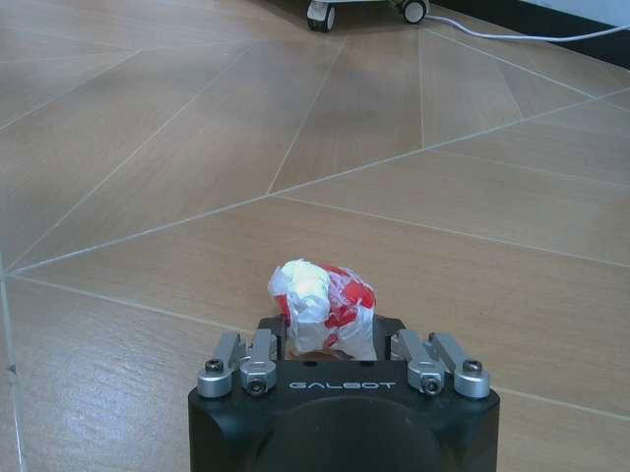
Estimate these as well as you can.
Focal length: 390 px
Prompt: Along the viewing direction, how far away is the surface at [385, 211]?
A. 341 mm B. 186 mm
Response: A

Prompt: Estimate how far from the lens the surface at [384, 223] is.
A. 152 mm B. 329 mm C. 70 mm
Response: B

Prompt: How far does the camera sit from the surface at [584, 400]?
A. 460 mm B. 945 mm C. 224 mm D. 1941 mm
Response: C

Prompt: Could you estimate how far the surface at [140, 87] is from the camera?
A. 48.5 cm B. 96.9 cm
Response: A

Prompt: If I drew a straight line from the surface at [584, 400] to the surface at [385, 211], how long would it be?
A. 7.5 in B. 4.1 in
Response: A

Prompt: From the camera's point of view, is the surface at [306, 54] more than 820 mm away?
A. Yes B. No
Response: B

